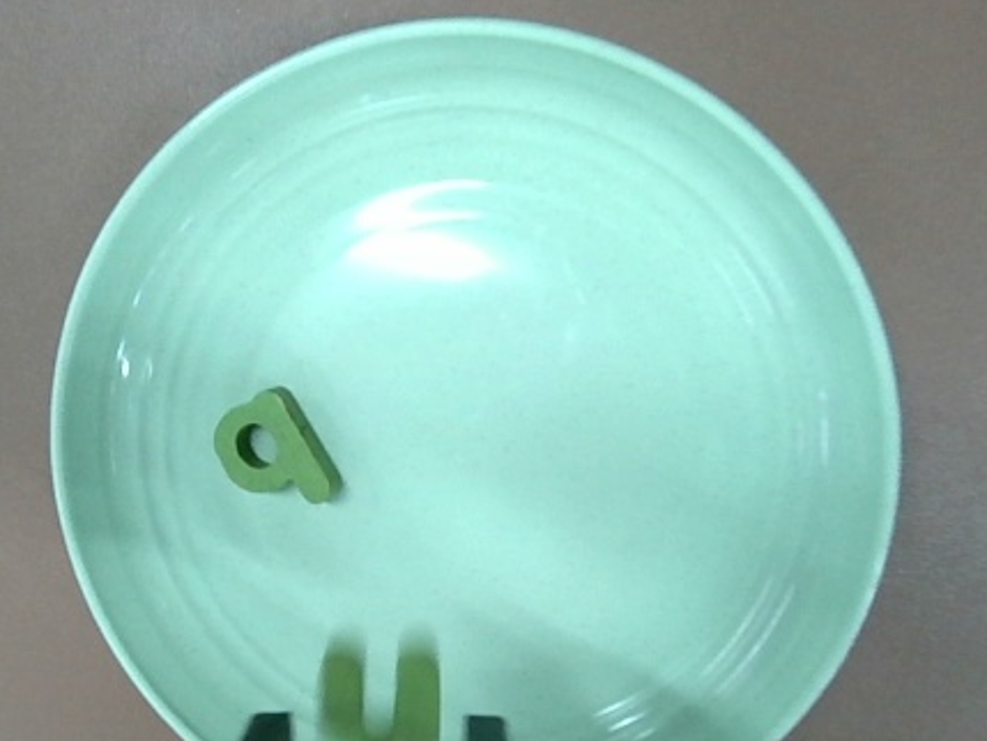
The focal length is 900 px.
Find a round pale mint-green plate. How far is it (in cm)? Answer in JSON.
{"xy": [557, 311], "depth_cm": 22.0}
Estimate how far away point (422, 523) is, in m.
0.235
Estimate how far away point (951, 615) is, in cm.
22.5
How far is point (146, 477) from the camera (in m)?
0.234
